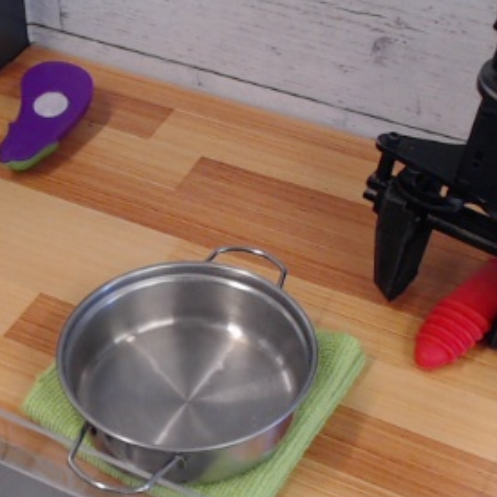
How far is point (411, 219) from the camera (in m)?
0.446
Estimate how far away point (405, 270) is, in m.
0.477
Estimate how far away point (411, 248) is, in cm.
46.7
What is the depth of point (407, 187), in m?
0.449
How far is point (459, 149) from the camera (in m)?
0.448
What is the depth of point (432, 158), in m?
0.441
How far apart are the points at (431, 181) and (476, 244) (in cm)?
3.4
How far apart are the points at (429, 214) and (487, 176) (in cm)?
3.7
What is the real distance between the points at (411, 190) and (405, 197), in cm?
0.5
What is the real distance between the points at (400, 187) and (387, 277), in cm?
4.2
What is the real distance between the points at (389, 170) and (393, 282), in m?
0.049
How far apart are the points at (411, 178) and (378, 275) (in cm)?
4.8
